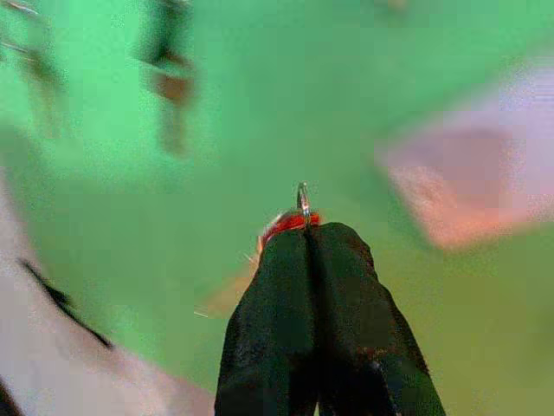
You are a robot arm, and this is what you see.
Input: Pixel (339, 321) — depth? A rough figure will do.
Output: Roughly 6 centimetres.
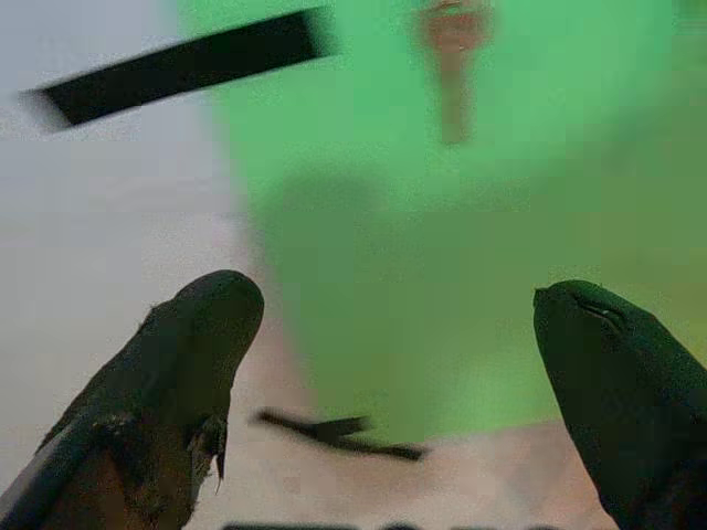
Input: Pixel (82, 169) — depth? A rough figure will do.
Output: Roughly 19 centimetres.
